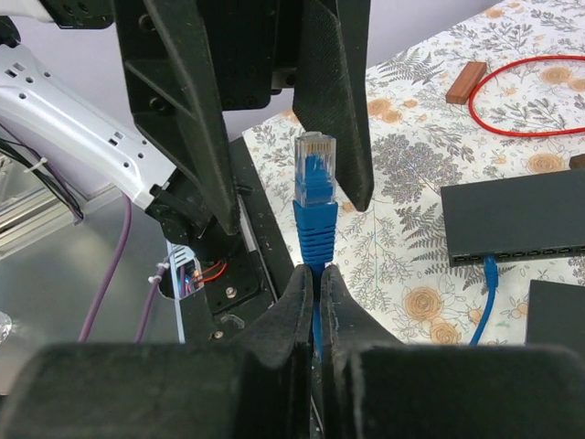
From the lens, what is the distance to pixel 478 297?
395 millimetres

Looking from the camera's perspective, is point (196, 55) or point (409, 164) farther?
point (409, 164)

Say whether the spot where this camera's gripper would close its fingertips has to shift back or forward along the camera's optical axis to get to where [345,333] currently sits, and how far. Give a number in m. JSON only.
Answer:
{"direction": "back", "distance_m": 0.067}

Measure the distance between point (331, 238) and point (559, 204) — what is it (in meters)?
0.379

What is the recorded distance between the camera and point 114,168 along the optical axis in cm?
43.3

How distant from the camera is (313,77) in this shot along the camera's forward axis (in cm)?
15.3

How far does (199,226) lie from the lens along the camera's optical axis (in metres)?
0.467

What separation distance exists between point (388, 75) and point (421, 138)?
0.620 ft

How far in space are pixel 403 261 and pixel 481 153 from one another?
0.630 feet

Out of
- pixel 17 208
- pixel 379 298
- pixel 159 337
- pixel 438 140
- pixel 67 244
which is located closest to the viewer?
pixel 379 298

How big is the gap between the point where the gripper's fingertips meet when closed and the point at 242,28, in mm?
102

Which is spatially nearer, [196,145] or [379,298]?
[196,145]

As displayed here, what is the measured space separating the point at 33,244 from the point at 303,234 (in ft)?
2.624

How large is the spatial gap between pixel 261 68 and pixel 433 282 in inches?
12.96

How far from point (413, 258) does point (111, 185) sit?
0.605 m

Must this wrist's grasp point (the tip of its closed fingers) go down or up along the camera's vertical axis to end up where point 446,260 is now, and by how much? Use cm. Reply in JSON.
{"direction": "down", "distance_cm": 2.6}

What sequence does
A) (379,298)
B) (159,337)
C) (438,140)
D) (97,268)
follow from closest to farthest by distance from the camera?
(379,298) → (159,337) → (438,140) → (97,268)

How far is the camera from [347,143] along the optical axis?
5.35 inches

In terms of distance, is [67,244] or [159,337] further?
[67,244]

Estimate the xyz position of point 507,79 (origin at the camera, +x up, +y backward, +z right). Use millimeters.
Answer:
(214, -578, 328)

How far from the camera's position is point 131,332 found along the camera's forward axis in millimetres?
539

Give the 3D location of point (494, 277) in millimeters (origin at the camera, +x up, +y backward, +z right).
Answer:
(-59, -386, 206)

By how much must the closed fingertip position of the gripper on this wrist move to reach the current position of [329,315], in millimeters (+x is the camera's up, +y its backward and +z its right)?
(-3, 56, -1)

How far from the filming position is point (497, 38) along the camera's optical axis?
0.648 m

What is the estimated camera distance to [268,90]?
0.183 m

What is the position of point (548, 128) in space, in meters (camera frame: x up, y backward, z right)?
(0.120, -0.494, 0.337)

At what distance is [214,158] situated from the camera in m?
0.119
